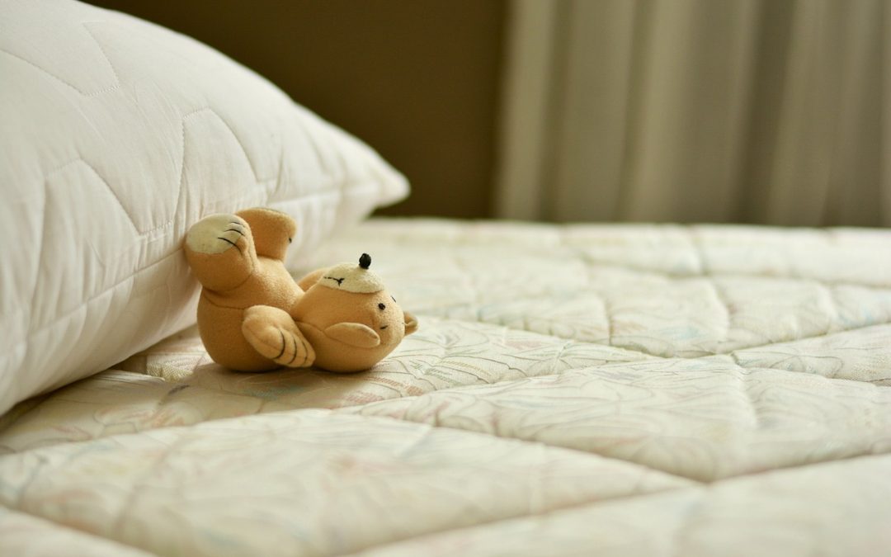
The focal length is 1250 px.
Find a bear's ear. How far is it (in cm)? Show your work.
Position in the image: (354, 334)
Endpoints: (325, 329), (379, 341)
Apparent size = √((379 − 325)² + (341 − 329)²) = 55 px
Actual size ≈ 3.2 cm
Distance = focal length × actual size ÷ apparent size = 1250 × 3.2 ÷ 55 = 72.7 cm
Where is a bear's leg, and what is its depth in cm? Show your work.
Position in the image: (221, 252)
Endpoints: (214, 214), (226, 290)
Apparent size = √((226 − 214)² + (290 − 214)²) = 77 px
Actual size ≈ 4.5 cm
Distance = focal length × actual size ÷ apparent size = 1250 × 4.5 ÷ 77 = 73.1 cm
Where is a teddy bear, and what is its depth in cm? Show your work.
Position in the image: (283, 304)
Endpoints: (186, 254), (393, 346)
Apparent size = √((393 − 186)² + (346 − 254)²) = 227 px
Actual size ≈ 13.5 cm
Distance = focal length × actual size ÷ apparent size = 1250 × 13.5 ÷ 227 = 74.3 cm
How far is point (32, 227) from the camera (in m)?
0.647
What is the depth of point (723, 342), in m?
0.827
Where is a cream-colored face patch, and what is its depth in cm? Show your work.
Position in the image: (353, 277)
Endpoints: (322, 276), (382, 280)
Apparent size = √((382 − 322)² + (280 − 276)²) = 60 px
Actual size ≈ 3.6 cm
Distance = focal length × actual size ÷ apparent size = 1250 × 3.6 ÷ 60 = 75.0 cm
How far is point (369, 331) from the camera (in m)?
0.718
